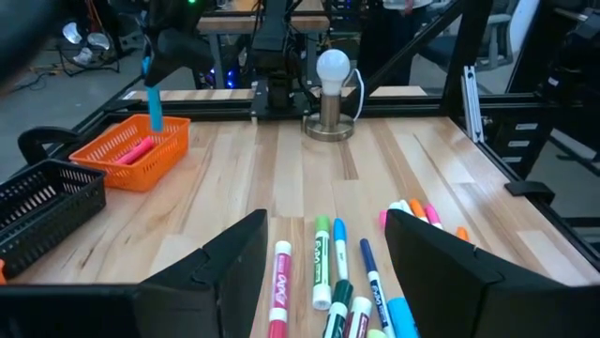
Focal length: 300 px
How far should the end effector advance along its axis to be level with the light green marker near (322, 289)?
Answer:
~0.14 m
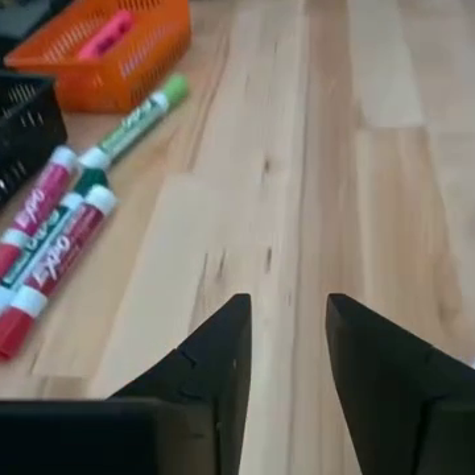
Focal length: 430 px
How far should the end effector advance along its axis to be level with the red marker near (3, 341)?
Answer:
~0.09 m
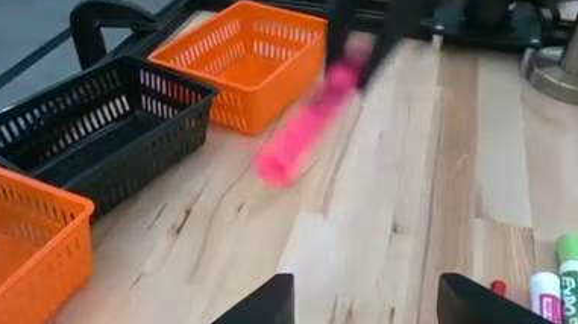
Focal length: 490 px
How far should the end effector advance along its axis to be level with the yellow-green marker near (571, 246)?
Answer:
~0.22 m
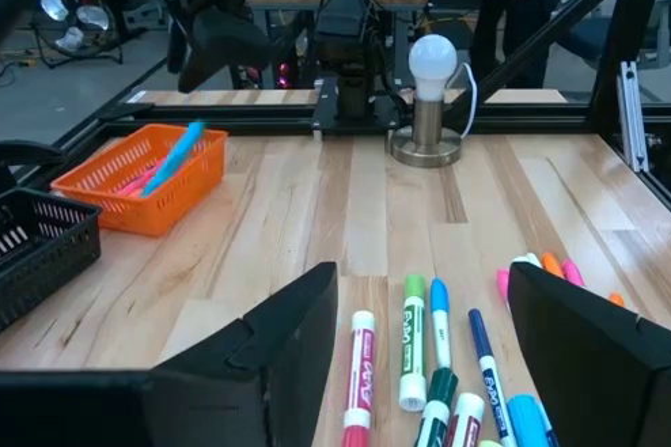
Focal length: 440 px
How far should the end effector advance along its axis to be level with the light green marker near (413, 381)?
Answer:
~0.14 m
